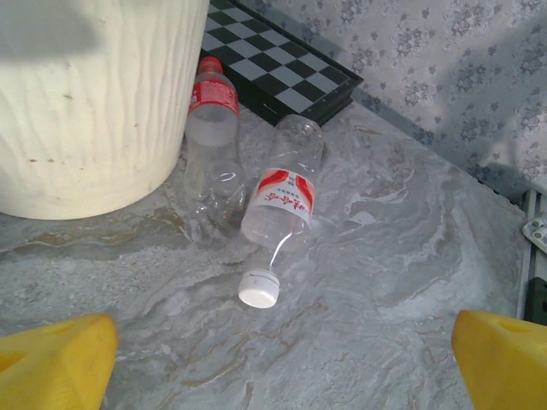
> Would you say the white-capped bottle at x=281, y=199 is behind the red-capped bottle at x=211, y=128, depth-wise, from the camera's view? Write 1 for yes and 0 for no.
0
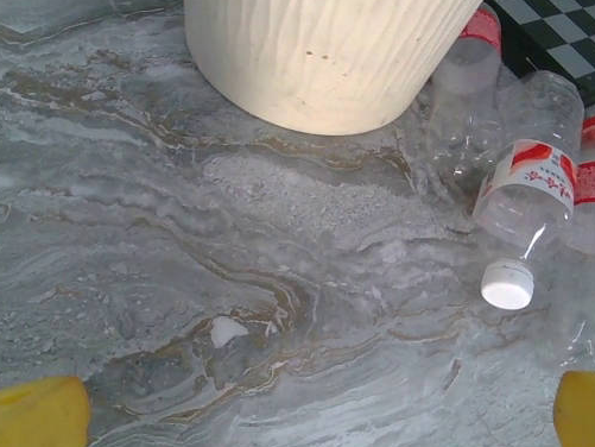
> Would you say pixel x=252, y=126 is behind the table at x=105, y=237, depth-wise, from the camera's view? Write 1 for yes and 0 for no.
1
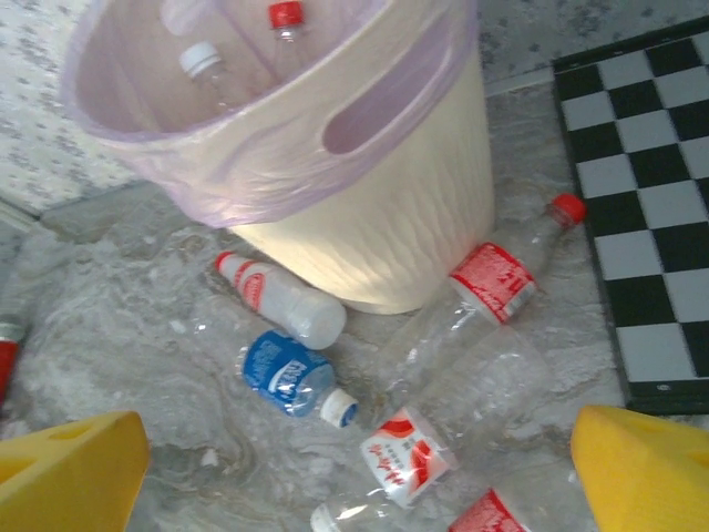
> Would you say the red-label bottle at x=504, y=273 is behind the white-and-red bottle at x=277, y=306, depth-wise, from the camera's view? Write 1 for yes and 0 for no.
0
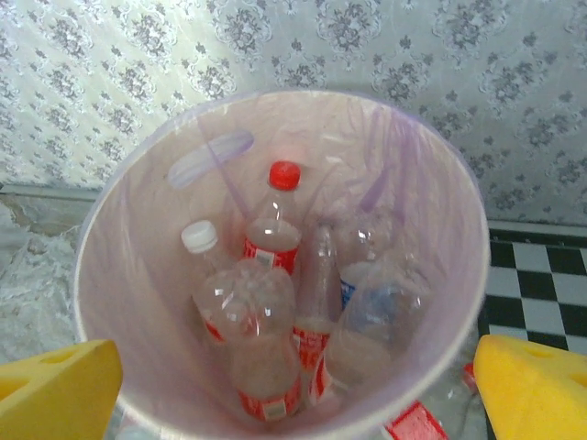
> Would you say the red cap at x=284, y=174 is behind the bin at x=128, y=238, depth-wise, from the camera's view? Write 1 for yes and 0 for no.
1
